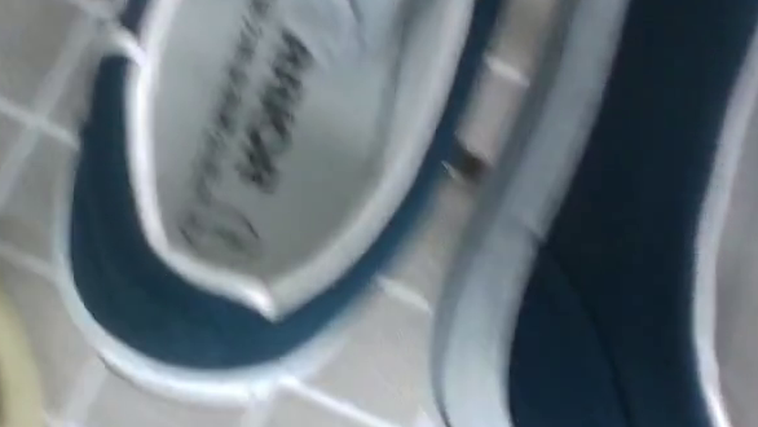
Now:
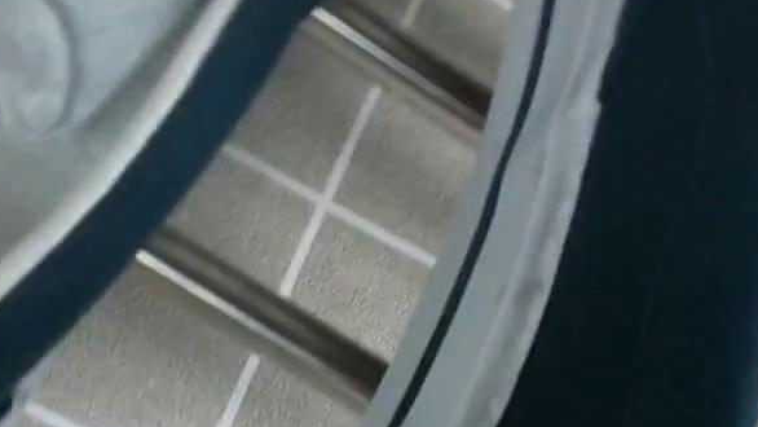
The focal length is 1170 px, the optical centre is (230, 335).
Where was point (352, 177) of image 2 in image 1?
hidden
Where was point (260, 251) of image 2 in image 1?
hidden
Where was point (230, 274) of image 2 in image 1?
hidden
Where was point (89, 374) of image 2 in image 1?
hidden
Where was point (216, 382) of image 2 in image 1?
hidden
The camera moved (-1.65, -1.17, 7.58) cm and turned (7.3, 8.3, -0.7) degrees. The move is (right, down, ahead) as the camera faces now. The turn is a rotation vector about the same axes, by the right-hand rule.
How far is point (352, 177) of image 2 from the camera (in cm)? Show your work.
Same point in image 1: hidden, so can't triangulate
Depth by eye ≈ 30.8 cm
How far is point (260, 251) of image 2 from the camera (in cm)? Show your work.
Same point in image 1: hidden, so can't triangulate
Depth by eye ≈ 29.6 cm
